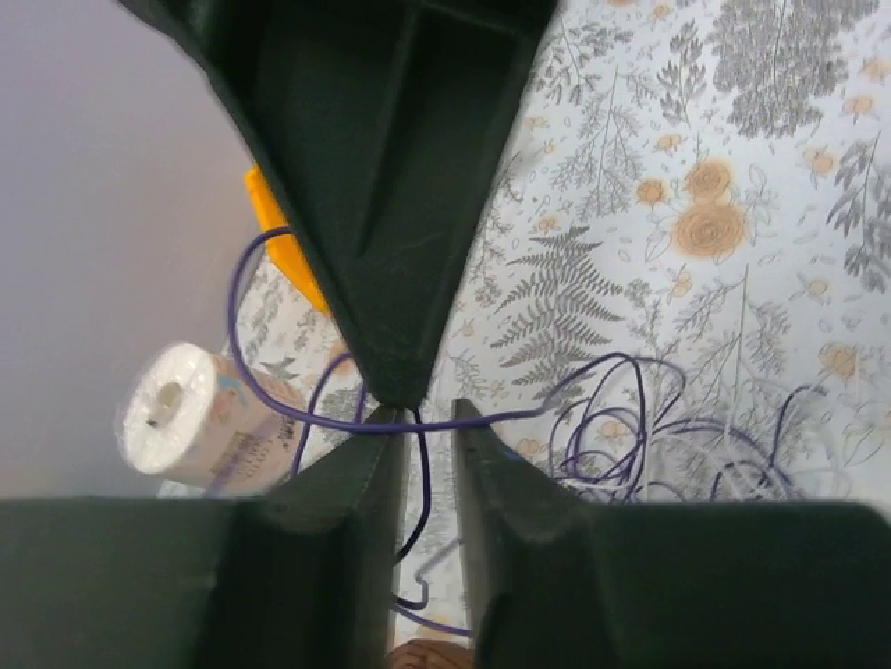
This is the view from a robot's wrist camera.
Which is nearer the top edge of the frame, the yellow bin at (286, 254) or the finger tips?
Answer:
the yellow bin at (286, 254)
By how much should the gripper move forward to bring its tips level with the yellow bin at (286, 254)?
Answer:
approximately 28.9 centimeters
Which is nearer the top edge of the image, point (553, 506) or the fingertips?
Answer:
the fingertips
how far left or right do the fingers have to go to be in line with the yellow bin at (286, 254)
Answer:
left by 13.4 centimeters
